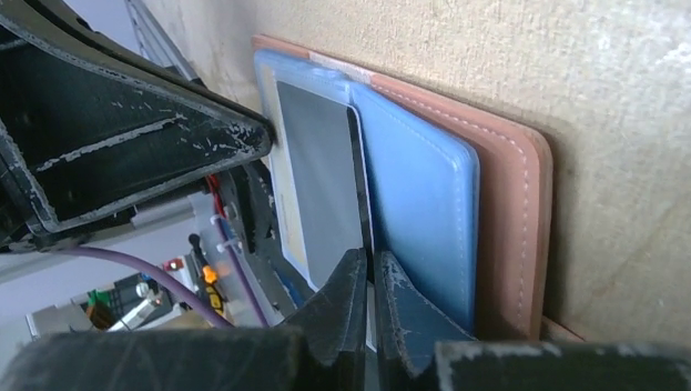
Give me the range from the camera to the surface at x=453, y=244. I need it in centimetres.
The camera is 10.6 centimetres from the surface at x=453, y=244.
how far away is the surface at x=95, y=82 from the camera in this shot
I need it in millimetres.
Somewhere near 170 millimetres.
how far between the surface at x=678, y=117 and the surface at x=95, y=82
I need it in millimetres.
Close to 172 millimetres.
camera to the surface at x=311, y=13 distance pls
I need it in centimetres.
About 14.9 centimetres.
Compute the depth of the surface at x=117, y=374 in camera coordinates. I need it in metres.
It's roughly 0.033 metres from the lens.
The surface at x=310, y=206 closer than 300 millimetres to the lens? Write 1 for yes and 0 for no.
1
